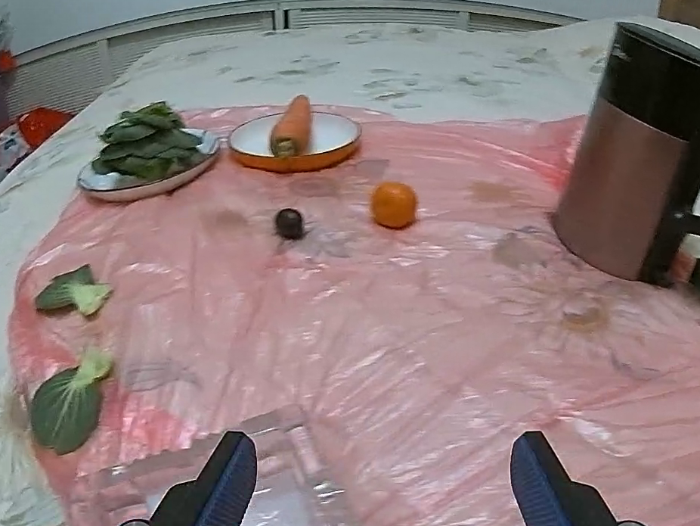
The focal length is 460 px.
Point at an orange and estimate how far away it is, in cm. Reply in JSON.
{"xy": [391, 205], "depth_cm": 42.1}
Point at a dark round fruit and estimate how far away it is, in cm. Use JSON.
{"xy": [291, 225], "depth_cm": 40.5}
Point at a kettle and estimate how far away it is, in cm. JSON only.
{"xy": [664, 96], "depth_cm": 30.5}
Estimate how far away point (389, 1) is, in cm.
166.9
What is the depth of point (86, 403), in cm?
25.7
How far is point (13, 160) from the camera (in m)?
1.321
